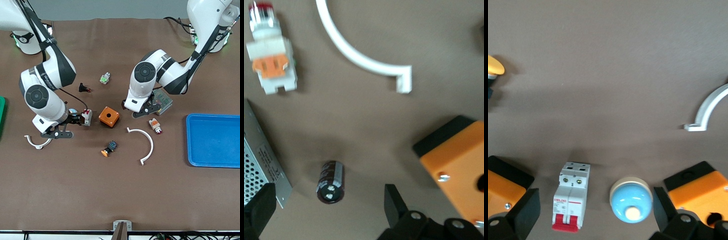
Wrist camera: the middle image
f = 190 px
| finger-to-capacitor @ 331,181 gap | 32 millimetres. |
